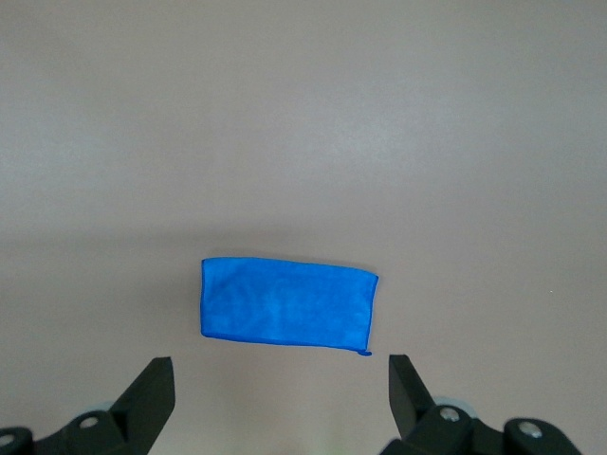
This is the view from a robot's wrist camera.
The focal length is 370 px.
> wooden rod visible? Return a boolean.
false
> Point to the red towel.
This image doesn't seem to have a red towel in it.
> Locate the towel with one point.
(287, 312)
